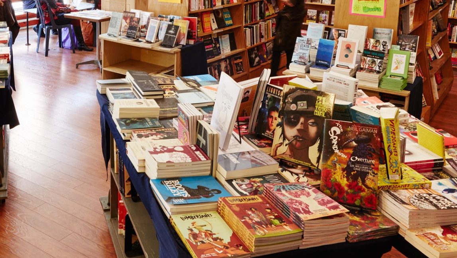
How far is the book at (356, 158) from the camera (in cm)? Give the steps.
Edge pixels: (352, 122), (352, 206)
Actual size ≈ 35.1 cm
Apparent size = 206 - 122 = 84 px
Focal length ≈ 540 px
Distance from the camera = focal length · actual size / apparent size = 540 · 35.1 / 84 = 225.6 cm
